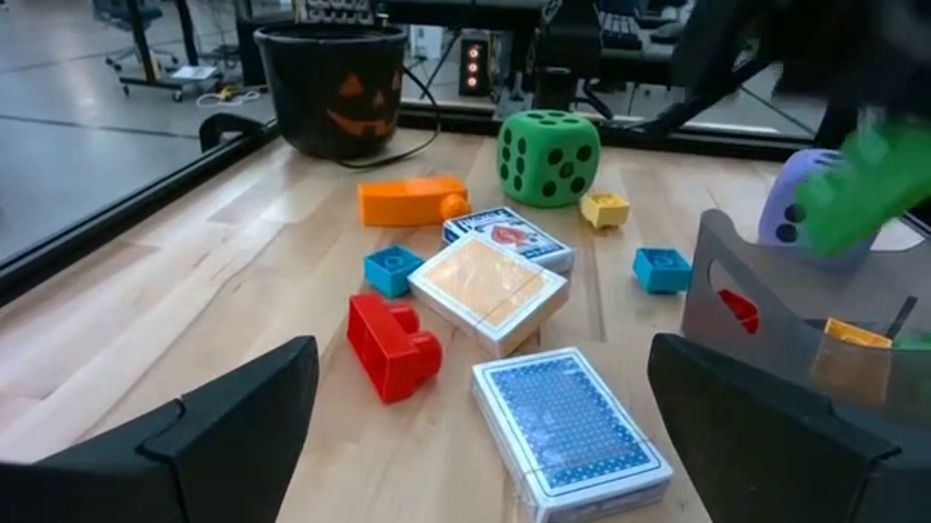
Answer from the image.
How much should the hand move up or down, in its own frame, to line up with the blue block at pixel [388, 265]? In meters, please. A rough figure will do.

Down by 0.07m.

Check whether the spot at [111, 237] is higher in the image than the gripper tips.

Yes.

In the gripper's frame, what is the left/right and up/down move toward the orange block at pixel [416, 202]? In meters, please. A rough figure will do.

Left by 0.04m, down by 0.04m.

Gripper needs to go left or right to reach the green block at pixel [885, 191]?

Right.

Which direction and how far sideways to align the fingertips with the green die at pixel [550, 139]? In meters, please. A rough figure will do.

Right by 0.09m.

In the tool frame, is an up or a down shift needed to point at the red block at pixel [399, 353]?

Down.

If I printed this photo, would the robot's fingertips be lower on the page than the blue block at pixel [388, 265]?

Yes.

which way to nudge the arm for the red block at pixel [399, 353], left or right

Left.

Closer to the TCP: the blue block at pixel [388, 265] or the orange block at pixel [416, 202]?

The blue block.

